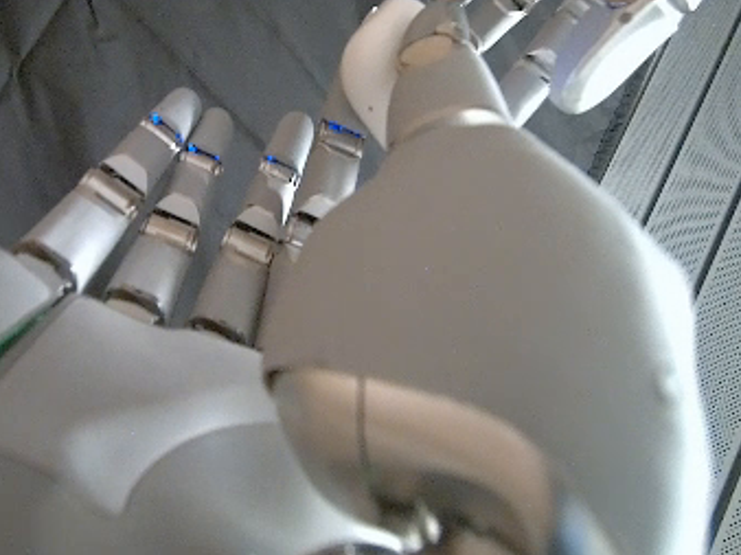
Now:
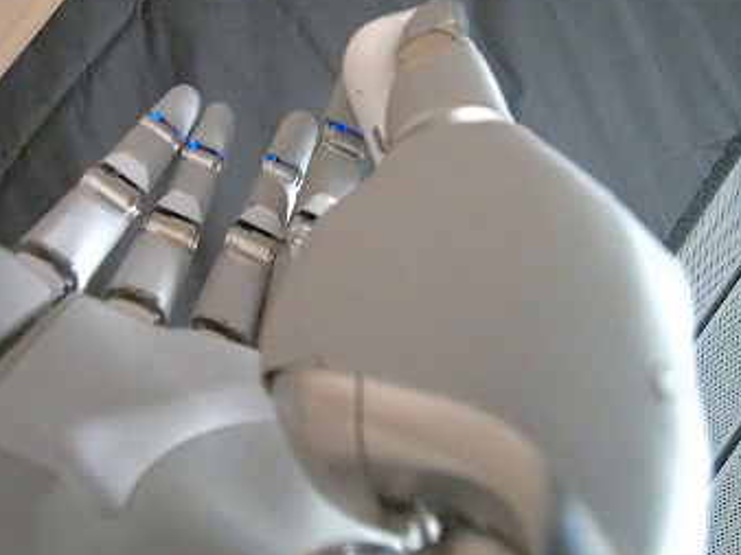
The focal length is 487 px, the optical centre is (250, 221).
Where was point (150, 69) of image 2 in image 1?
[33, 136]
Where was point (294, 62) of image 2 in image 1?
hidden
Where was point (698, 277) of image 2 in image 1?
hidden
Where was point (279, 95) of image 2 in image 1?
hidden
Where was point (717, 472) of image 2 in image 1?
hidden
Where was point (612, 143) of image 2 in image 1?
hidden
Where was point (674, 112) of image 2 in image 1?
[554, 113]
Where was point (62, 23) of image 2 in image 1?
out of view
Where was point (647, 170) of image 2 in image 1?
hidden
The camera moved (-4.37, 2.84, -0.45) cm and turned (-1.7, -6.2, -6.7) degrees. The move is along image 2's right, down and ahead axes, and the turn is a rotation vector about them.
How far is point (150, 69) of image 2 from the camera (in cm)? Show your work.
Match in image 1: (33, 136)
Lens distortion: small, but non-square pixels can throw off triangulation
Depth by eye ≈ 47.7 cm
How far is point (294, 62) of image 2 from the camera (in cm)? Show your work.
Match in image 1: hidden, so can't triangulate
Depth by eye ≈ 52.0 cm
